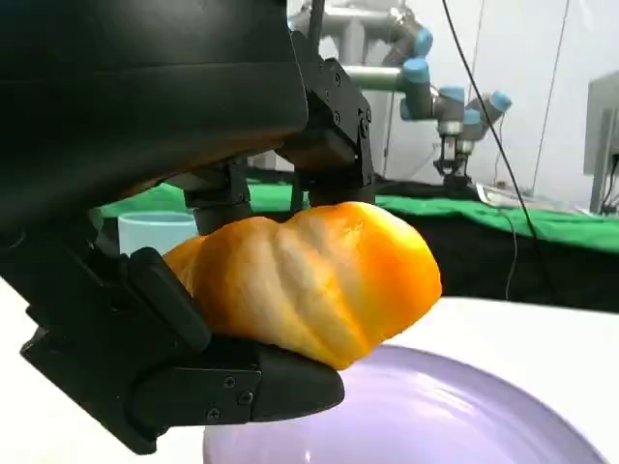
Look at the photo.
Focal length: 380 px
* **nearest pick (the spot at column 583, row 238, the plate at pixel column 455, row 416):** The plate at pixel column 455, row 416
* **line length the spot at column 592, row 165 to the plate at pixel column 455, row 416:** 123.4 cm
* **depth order the spot at column 390, row 154 vs the spot at column 244, row 434 - farther:** The spot at column 390, row 154
* **camera-to-spot at column 537, row 110 distance:** 156.5 cm
* **the spot at column 392, row 126 range from camera:** 179.8 cm
